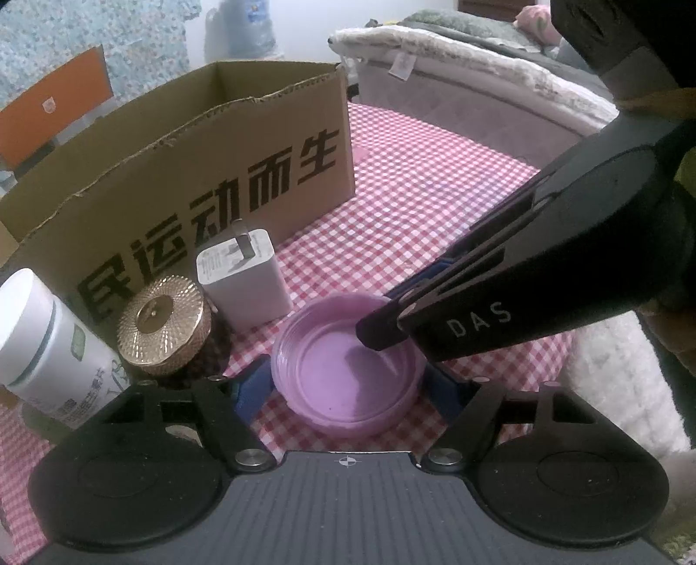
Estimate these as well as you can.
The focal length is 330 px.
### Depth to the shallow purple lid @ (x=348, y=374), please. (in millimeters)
144mm.

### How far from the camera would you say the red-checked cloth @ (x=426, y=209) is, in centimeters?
24.1cm.

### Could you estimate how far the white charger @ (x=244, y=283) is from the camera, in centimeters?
16.0cm.

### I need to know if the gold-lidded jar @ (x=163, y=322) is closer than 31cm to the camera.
Yep.

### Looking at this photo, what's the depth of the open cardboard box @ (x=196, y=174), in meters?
0.152m.

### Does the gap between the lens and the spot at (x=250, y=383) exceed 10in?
Nope.

